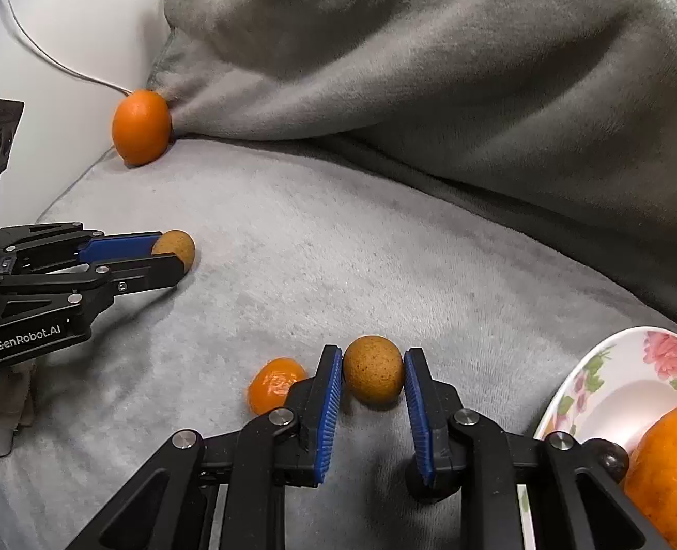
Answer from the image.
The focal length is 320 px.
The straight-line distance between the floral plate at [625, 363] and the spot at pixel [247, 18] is 321 mm.
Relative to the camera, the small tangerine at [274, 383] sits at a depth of 119 mm.
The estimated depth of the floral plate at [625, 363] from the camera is 99 mm.
